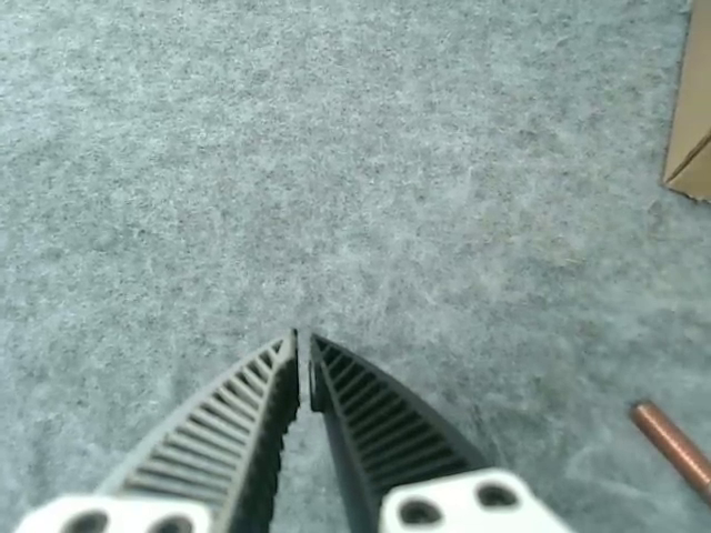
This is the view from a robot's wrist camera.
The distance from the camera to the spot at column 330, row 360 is 12 centimeters.
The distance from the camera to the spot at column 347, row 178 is 21 centimeters.
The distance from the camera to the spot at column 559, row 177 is 21 centimeters.
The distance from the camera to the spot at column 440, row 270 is 19 centimeters.
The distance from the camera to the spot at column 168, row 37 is 24 centimeters.
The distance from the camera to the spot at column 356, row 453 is 9 centimeters.
